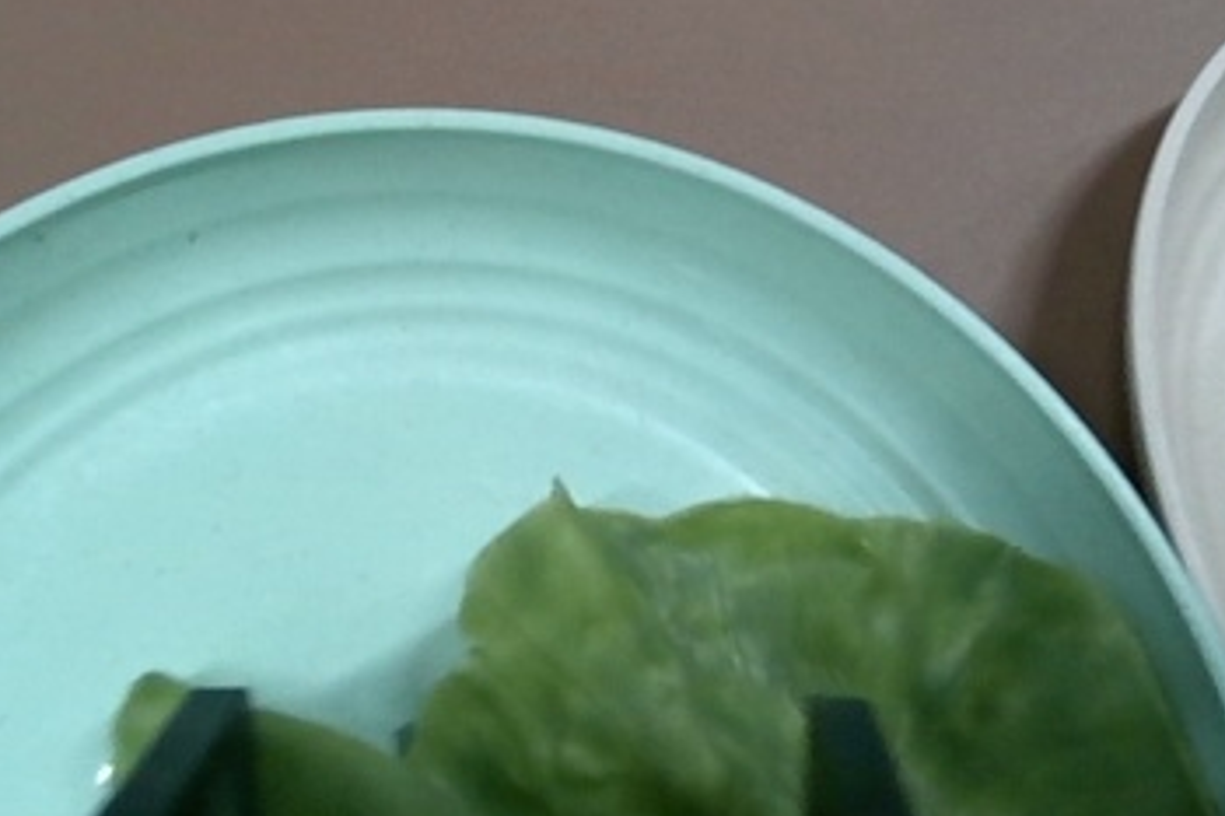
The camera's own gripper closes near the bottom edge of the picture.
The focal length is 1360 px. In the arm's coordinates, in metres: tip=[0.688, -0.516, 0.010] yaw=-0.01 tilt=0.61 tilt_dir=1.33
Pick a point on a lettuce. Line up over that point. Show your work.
Lettuce: pixel (708, 793)
Where the gripper would land: (527, 794)
Gap right in the picture: about 0.019 m
Gap up in the picture: about -0.002 m
Picture right, in the arm's axes = (cos(yaw), sin(yaw)) = (cos(-0.01), sin(-0.01)) = (1.000, -0.010)
Picture up, in the arm's axes = (-sin(yaw), cos(yaw)) = (0.010, 1.000)
Move = gap right * picture right + gap up * picture up = 0.019 * (1.000, -0.010) + (-0.002) * (0.010, 1.000) = (0.019, -0.002) m
Target = tip + move = (0.688, -0.516) + (0.019, -0.002) = (0.707, -0.518) m
Length of the move = sqrt(0.019^2 + (-0.002)^2) = 0.019 m
Lined up before the move (within 0.02 m)? 0.019 < 0.02, so yes
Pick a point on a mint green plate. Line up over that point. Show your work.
Mint green plate: pixel (288, 443)
Where the gripper would land: (527, 794)
Gap right in the picture: about -0.033 m
Gap up in the picture: about 0.046 m
Picture right, in the arm's axes = (cos(yaw), sin(yaw)) = (cos(-0.01), sin(-0.01)) = (1.000, -0.010)
Picture up, in the arm's axes = (-sin(yaw), cos(yaw)) = (0.010, 1.000)
Move = gap right * picture right + gap up * picture up = -0.033 * (1.000, -0.010) + 0.046 * (0.010, 1.000) = (-0.033, 0.046) m
Target = tip + move = (0.688, -0.516) + (-0.033, 0.046) = (0.655, -0.470) m
Length of the move = sqrt((-0.033)^2 + 0.046^2) = 0.057 m
Lined up before the move (within 0.02 m)? 0.057 >= 0.02, so no
